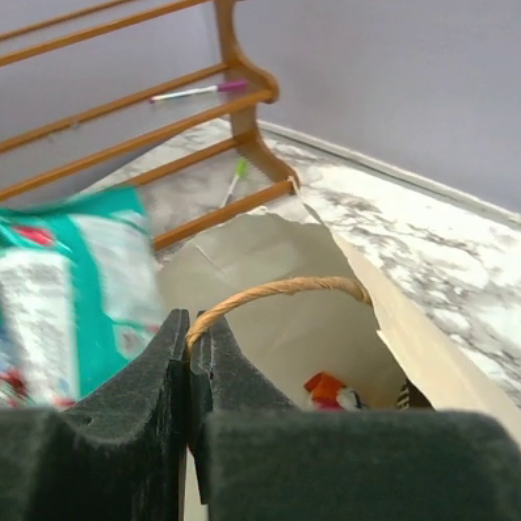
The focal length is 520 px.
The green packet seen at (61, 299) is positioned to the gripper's left.
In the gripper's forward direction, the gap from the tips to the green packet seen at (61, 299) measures 40 millimeters.
